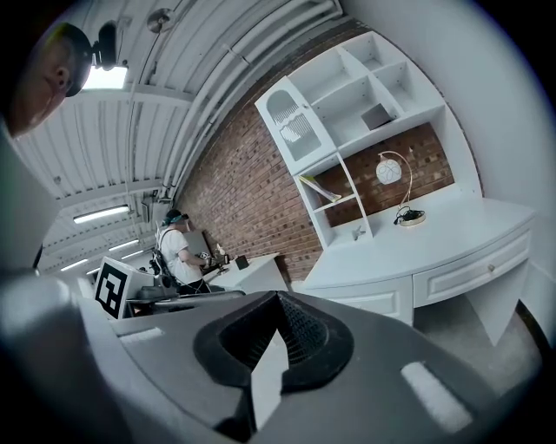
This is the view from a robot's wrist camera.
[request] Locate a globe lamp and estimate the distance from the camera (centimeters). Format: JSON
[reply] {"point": [387, 173], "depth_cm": 52}
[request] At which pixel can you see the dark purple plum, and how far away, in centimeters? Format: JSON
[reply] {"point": null, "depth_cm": null}
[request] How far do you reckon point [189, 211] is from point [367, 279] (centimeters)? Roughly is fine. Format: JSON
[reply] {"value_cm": 302}
